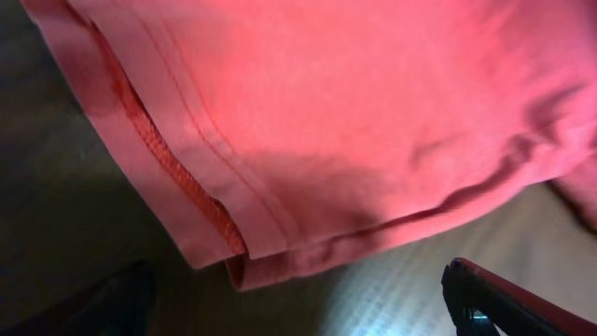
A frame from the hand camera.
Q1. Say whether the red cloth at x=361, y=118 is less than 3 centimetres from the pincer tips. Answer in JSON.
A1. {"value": false}

